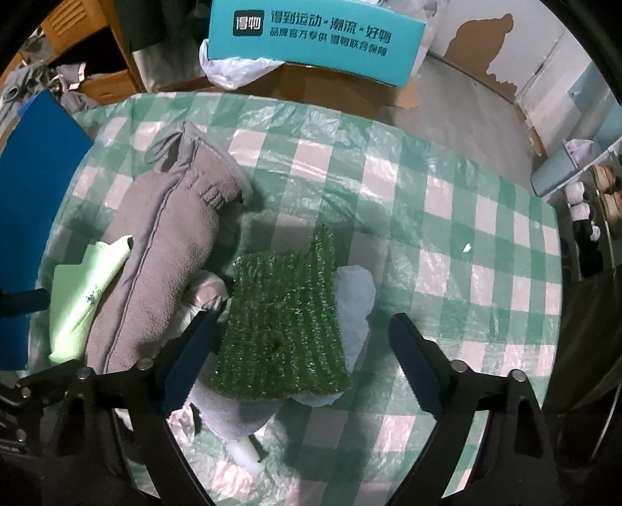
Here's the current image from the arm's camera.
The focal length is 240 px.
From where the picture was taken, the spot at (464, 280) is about 0.174 m away.
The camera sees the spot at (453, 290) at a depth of 0.173 m.
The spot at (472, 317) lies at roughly 0.166 m from the camera.
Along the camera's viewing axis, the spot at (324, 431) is 0.143 m out.
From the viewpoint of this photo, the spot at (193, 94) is 0.191 m away.
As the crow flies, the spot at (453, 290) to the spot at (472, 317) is 0.034 m.
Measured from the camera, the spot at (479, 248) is 0.179 m away.
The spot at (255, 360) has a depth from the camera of 0.115 m.
